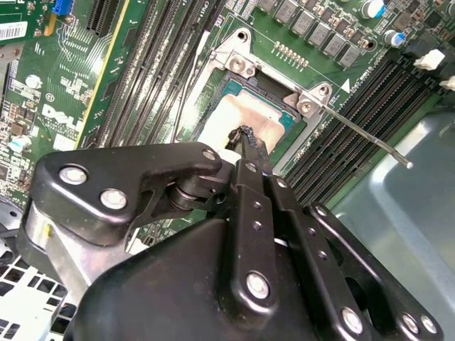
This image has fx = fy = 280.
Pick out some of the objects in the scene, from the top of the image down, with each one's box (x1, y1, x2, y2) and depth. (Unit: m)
- green motherboard: [0, 0, 455, 207]; 0.151 m
- green circuit board: [0, 0, 455, 206]; 0.167 m
- black memory slot: [109, 0, 182, 146]; 0.149 m
- black memory slot: [97, 0, 164, 141]; 0.163 m
- cylindrical capacitor: [384, 30, 406, 48]; 0.141 m
- white connector: [414, 49, 445, 70]; 0.138 m
- white connector: [439, 75, 455, 91]; 0.145 m
- cylindrical capacitor: [26, 75, 43, 89]; 0.163 m
- cylindrical capacitor: [8, 135, 32, 153]; 0.182 m

